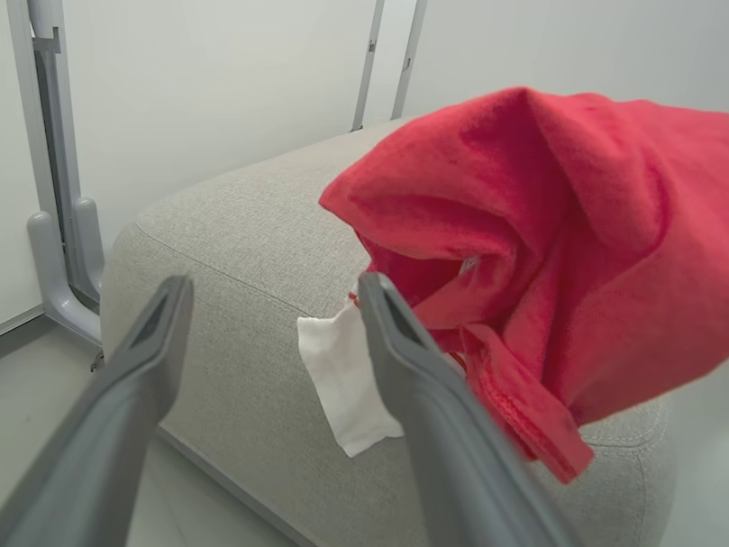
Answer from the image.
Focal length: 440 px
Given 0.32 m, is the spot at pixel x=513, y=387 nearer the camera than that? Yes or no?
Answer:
Yes
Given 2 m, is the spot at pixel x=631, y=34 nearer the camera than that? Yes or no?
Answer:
Yes
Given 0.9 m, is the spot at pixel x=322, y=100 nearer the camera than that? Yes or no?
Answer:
No
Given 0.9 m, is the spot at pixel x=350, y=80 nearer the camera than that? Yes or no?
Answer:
No
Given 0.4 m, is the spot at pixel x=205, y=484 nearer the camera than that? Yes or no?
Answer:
No
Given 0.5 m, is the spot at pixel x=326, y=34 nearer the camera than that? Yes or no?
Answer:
No
